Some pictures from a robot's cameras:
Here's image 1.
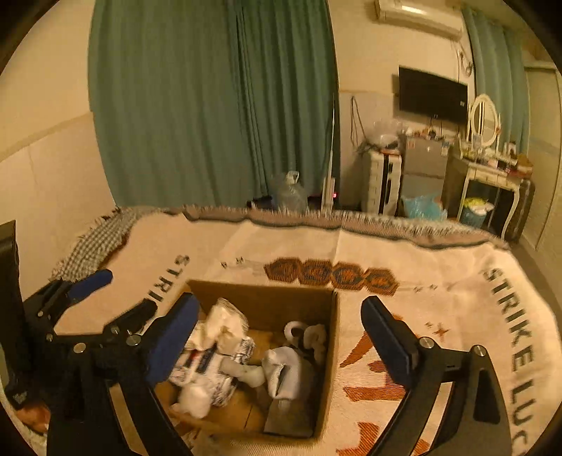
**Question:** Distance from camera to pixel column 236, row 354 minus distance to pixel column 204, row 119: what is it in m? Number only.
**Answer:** -1.11

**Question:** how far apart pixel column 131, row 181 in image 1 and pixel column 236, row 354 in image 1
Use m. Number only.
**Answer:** 1.04

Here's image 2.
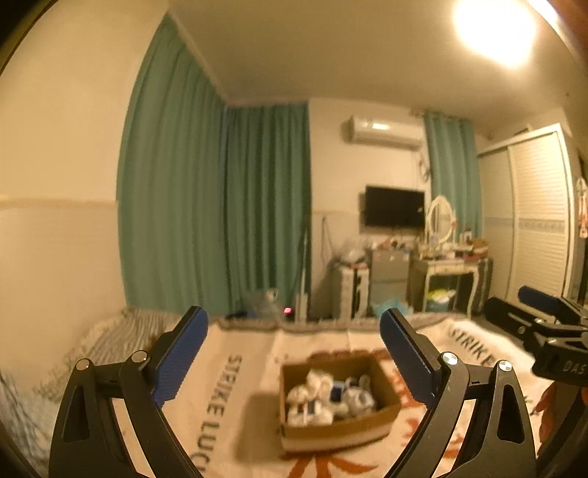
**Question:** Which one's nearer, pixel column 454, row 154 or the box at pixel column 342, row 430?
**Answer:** box at pixel column 342, row 430

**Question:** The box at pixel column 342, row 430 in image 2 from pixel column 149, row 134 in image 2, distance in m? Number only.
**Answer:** 1.40

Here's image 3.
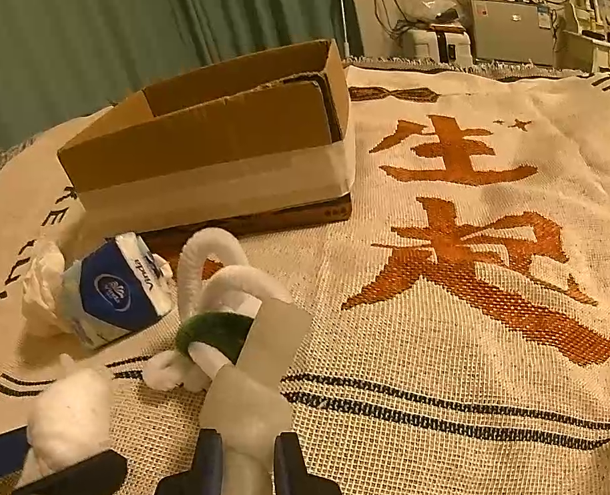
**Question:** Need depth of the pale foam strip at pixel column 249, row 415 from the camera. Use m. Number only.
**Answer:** 0.12

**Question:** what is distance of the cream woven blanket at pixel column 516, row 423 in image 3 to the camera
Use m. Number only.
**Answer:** 0.15

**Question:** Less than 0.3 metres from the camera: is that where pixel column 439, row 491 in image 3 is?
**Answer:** Yes.

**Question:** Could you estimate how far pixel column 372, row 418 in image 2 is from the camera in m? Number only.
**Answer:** 0.27

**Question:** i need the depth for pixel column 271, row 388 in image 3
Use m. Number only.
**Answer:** 0.13

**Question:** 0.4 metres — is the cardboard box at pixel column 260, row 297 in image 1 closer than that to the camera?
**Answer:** Yes.

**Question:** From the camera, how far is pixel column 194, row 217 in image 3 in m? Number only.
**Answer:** 0.30

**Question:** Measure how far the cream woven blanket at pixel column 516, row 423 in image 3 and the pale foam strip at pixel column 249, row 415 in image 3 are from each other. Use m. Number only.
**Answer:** 0.12

